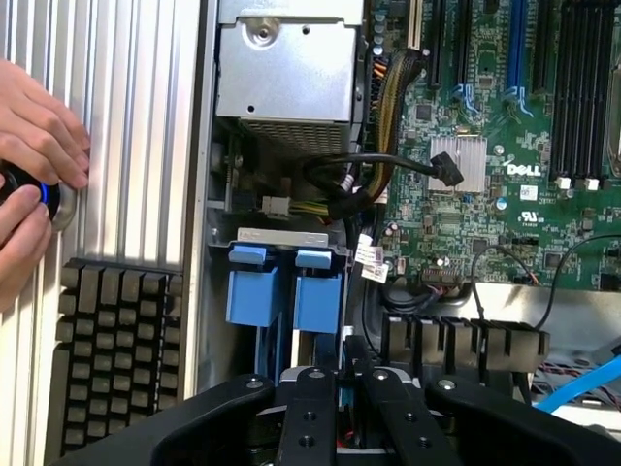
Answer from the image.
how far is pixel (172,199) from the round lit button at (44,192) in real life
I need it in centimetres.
11.0
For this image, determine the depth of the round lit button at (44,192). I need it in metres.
0.335
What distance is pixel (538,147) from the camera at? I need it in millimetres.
299
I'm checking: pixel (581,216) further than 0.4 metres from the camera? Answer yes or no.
No
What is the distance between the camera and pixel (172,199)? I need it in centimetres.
35.1
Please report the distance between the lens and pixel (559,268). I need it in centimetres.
28.6
